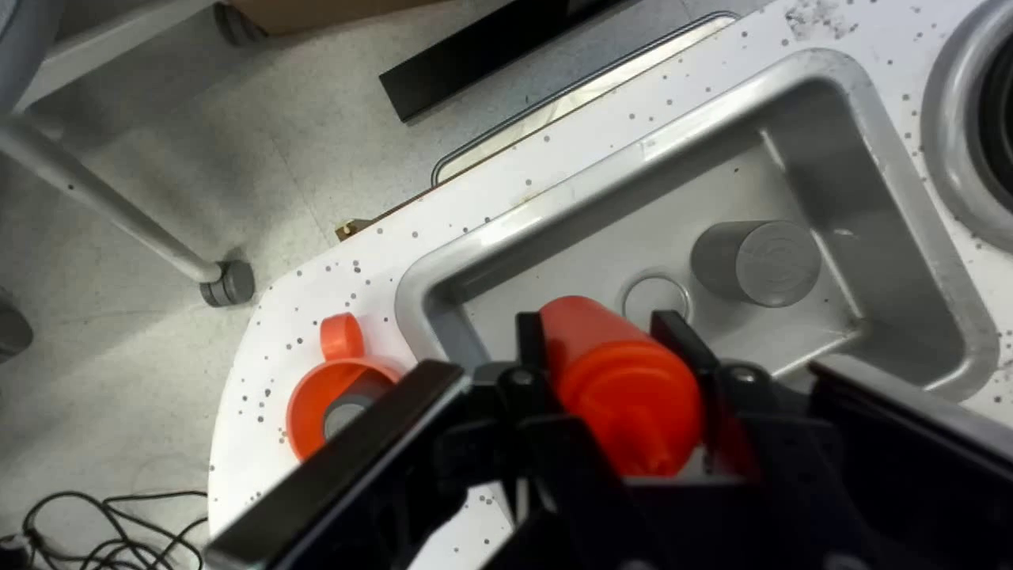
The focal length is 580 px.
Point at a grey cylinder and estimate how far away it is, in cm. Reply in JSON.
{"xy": [754, 260], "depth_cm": 28.8}
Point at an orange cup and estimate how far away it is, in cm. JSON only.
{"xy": [346, 366], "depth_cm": 25.5}
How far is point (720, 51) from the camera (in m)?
0.281
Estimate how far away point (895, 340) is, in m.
0.320
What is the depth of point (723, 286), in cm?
31.4
